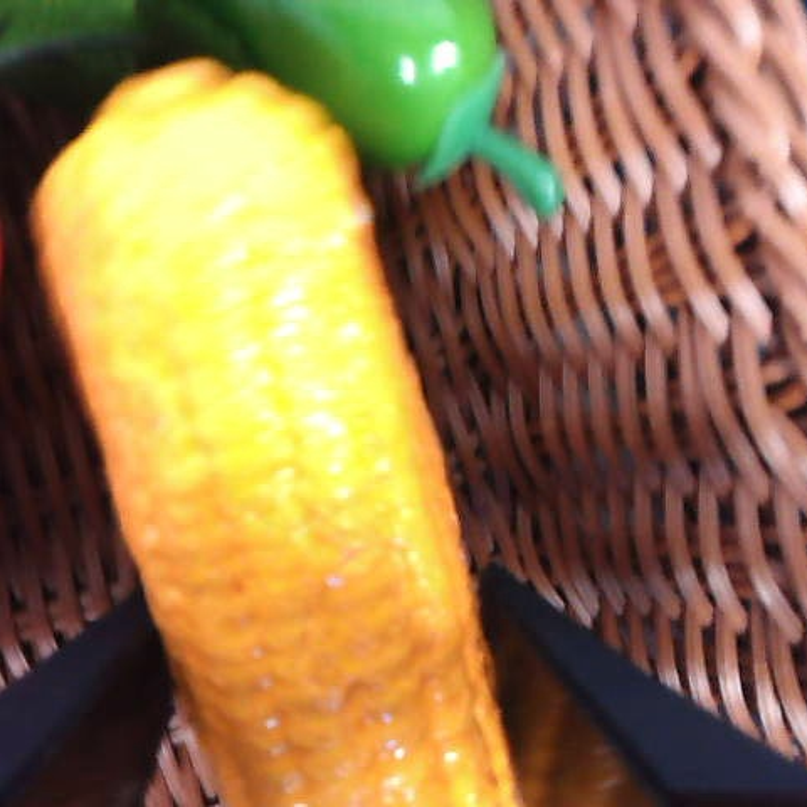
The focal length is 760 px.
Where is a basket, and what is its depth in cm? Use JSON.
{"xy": [624, 421], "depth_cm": 11.9}
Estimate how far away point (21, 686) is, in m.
0.09
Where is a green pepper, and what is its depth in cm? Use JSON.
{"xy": [372, 59], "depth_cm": 10.6}
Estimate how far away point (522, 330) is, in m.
0.13
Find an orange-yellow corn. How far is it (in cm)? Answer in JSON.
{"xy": [286, 471], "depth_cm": 8.7}
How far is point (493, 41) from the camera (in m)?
0.11
